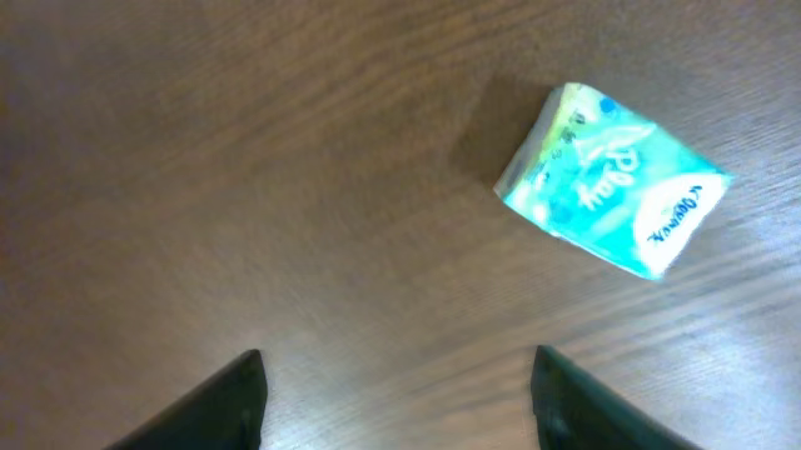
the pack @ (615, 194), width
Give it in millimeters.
75 mm

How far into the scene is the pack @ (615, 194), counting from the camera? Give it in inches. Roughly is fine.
6 in

